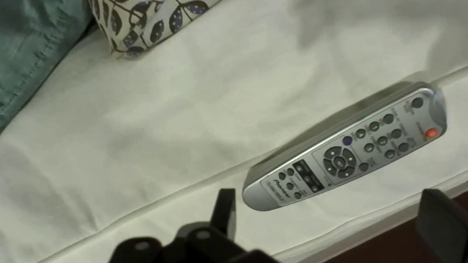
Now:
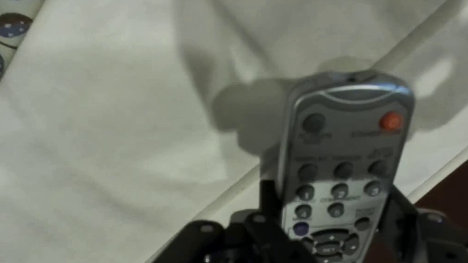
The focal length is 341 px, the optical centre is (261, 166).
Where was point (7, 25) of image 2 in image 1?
[195, 6]
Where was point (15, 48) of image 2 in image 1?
[192, 20]
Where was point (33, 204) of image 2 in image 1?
[154, 115]
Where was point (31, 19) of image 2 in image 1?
[208, 8]
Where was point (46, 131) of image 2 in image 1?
[186, 72]
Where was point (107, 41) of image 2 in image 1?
[248, 34]
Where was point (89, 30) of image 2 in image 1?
[241, 25]
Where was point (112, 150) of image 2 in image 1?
[221, 98]
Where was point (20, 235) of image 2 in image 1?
[134, 133]
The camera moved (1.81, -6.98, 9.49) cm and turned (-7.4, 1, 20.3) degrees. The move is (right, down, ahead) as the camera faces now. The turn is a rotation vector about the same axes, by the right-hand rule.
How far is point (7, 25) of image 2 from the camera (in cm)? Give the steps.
In image 1: (195, 6)
Lens distortion: small
With the camera's turn undone = (195, 6) rotated by (7.4, -1, -20.3) degrees = (121, -14)
Shift in x = 121 − 7 = 114 px
Pixels from centre = 121 − 261 = -140 px
Depth = (focal length × move right − pixels from centre × move ahead) ÷ shift = (341 × 1.81 − (-140) × 9.49) ÷ 114 = (617.21 − (-1328.6)) ÷ 114 = 1945.81 ÷ 114 = 17.1 cm
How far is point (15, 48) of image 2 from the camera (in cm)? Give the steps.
In image 1: (192, 20)
Lens distortion: small
With the camera's turn undone = (192, 20) rotated by (7.4, -1, -20.3) degrees = (124, 2)
Shift in x = 124 − 15 = 109 px
Pixels from centre = 124 − 261 = -137 px
Depth = (focal length × move right − pixels from centre × move ahead) ÷ shift = (341 × 1.81 − (-137) × 9.49) ÷ 109 = (617.21 − (-1300.13)) ÷ 109 = 1917.34 ÷ 109 = 17.6 cm
